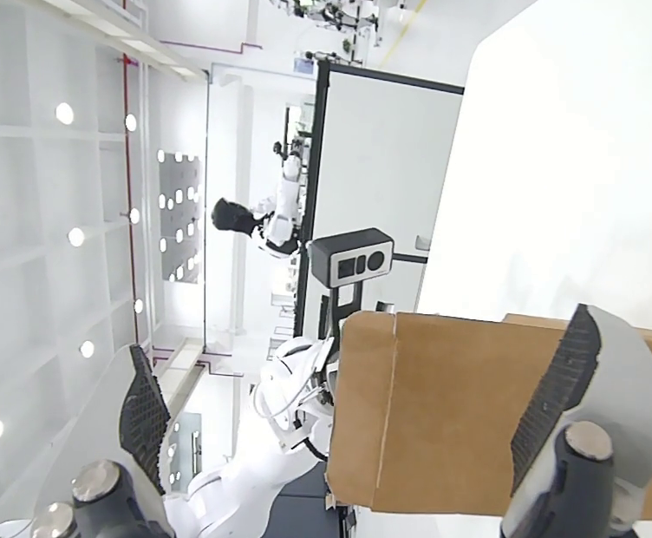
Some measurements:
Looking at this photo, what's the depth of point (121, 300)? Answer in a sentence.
The camera depth at point (121, 300) is 6.19 metres.

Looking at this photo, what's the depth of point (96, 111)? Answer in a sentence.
The camera depth at point (96, 111) is 5.64 metres.

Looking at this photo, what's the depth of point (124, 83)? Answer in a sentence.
The camera depth at point (124, 83) is 6.21 metres.

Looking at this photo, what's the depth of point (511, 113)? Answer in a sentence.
The camera depth at point (511, 113) is 0.44 metres.

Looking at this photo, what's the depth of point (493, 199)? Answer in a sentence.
The camera depth at point (493, 199) is 0.46 metres.

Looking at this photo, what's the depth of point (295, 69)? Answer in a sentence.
The camera depth at point (295, 69) is 5.88 metres.

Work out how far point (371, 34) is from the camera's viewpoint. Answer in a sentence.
Along the camera's viewing axis, point (371, 34) is 5.10 metres out.

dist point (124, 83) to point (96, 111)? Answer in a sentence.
The direct distance between point (124, 83) and point (96, 111) works out to 0.81 metres.

